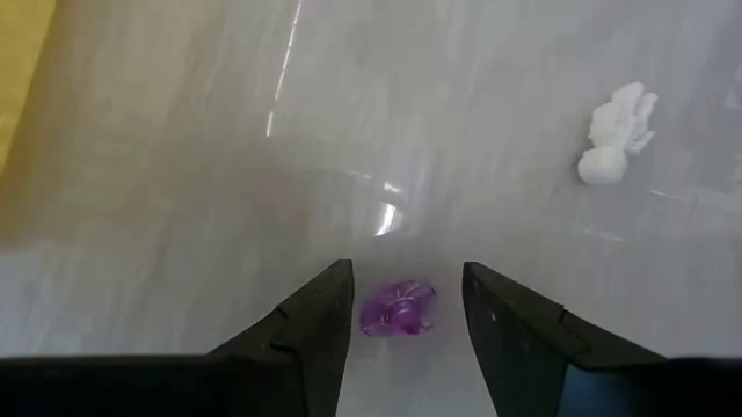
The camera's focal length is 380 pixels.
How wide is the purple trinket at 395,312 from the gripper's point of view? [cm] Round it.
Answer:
2 centimeters.
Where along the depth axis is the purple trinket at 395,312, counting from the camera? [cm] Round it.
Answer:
11 centimeters.
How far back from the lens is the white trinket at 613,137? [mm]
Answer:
119 millimeters.
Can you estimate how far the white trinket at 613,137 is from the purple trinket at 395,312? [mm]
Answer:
88 millimeters.
